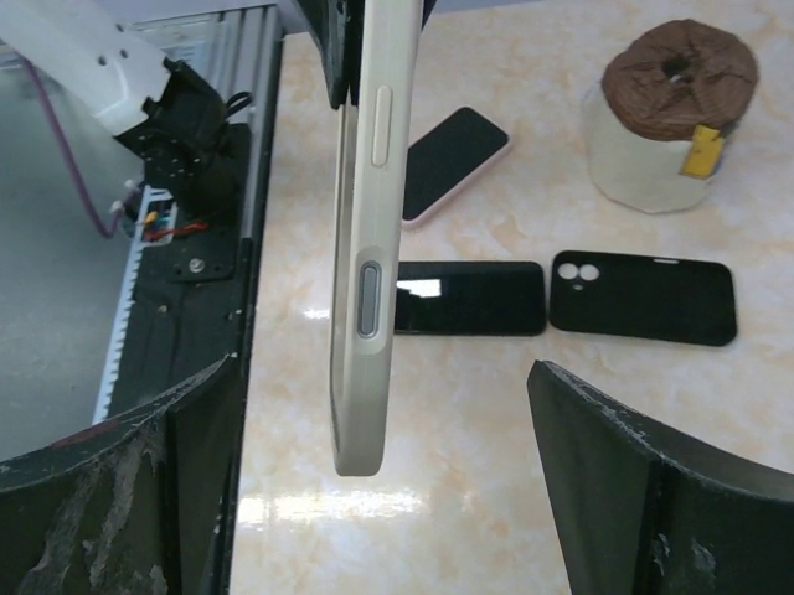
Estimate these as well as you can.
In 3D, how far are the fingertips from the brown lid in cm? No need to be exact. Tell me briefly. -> My estimate: 40 centimetres.
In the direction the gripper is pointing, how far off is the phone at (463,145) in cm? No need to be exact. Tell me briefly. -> I'd say 40 centimetres.
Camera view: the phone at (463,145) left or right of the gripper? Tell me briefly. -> For the phone at (463,145), it's right.
